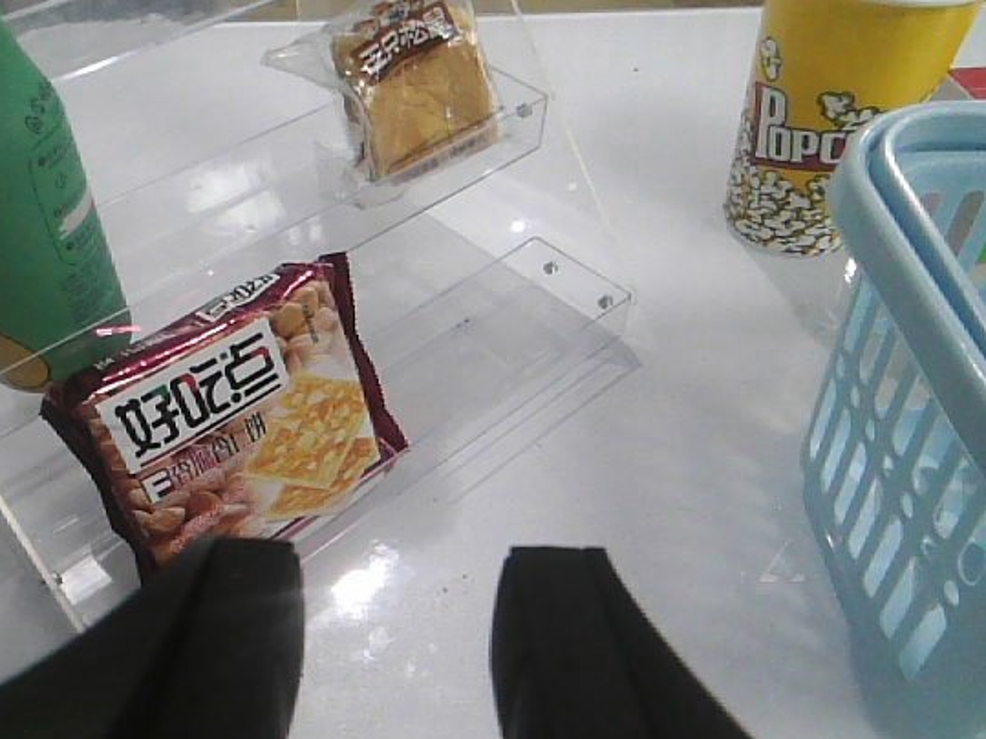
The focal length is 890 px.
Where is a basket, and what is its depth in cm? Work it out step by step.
Pixel: (899, 436)
Edge pixels: (896, 112), (896, 703)
Size in the image = 703 − 112 = 591 px
Actual size ≈ 24.1 cm
Distance = focal length × actual size / size in the image = 890 × 24.1 / 591 = 36.3 cm
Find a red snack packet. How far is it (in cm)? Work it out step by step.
Pixel: (244, 423)
Edge pixels: (101, 492), (368, 358)
Size in the image = √((368 − 101)² + (492 − 358)²) = 299 px
Actual size ≈ 13.7 cm
Distance = focal length × actual size / size in the image = 890 × 13.7 / 299 = 40.8 cm
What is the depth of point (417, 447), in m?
0.49
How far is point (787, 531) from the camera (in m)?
0.45
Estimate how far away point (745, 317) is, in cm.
55.8
